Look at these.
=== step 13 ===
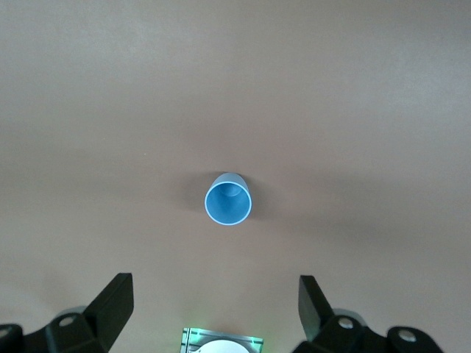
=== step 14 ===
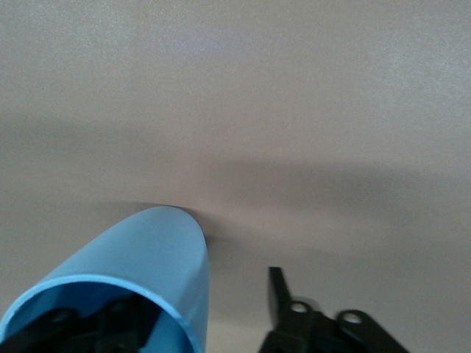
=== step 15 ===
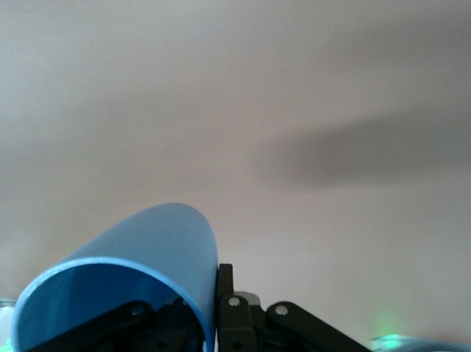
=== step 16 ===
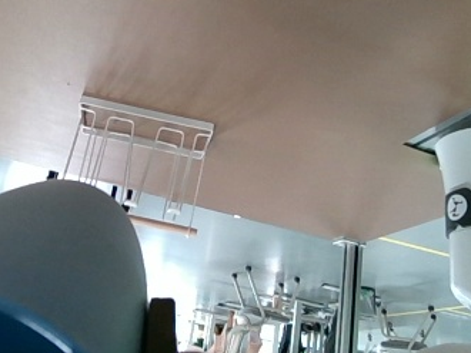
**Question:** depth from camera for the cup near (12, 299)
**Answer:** 0.109m

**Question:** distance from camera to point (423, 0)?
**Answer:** 0.589m

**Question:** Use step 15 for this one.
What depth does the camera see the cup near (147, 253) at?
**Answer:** 0.117m

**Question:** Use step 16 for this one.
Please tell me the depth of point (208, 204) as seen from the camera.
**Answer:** 1.381m

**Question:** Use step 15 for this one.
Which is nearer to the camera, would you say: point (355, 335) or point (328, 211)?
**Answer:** point (328, 211)

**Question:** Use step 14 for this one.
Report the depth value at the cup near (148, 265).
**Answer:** 0.112m

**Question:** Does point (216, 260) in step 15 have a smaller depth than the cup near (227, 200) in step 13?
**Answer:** yes

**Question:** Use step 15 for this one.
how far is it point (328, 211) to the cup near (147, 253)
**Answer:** 0.290m

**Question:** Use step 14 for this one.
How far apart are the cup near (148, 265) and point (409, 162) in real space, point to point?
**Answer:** 0.173m

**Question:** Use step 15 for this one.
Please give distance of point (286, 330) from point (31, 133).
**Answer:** 0.478m

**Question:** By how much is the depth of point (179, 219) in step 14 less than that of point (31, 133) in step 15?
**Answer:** 0.245m

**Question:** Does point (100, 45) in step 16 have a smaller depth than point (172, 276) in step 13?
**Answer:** no

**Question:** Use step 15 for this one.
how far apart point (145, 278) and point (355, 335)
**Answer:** 0.446m

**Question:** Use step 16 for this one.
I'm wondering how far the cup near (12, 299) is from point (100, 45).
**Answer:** 0.695m

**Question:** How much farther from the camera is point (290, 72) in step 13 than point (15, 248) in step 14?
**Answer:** 0.299m

